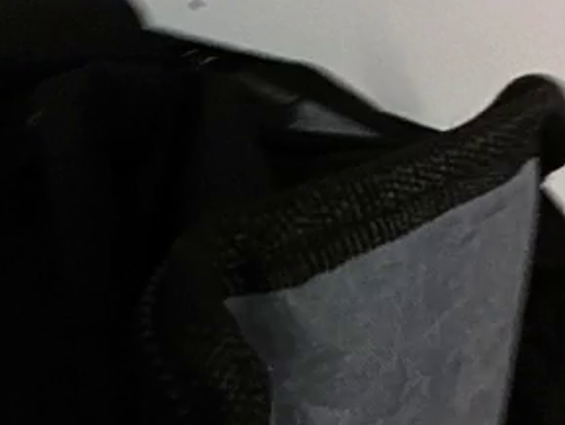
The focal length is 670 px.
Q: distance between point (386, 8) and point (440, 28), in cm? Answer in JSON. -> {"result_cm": 5.3}
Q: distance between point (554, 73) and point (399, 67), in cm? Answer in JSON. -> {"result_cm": 20.4}
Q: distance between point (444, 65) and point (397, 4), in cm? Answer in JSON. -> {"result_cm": 5.3}
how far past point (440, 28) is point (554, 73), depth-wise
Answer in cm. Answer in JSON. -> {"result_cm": 7.7}
